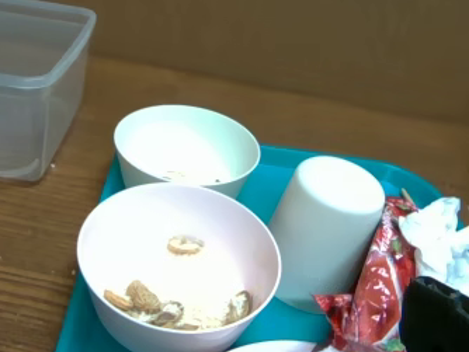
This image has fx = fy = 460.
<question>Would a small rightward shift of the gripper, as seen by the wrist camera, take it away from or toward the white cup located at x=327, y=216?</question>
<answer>toward</answer>
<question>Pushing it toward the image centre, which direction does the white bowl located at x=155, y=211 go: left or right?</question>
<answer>right</answer>
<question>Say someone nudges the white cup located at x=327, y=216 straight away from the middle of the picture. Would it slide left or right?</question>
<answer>right</answer>
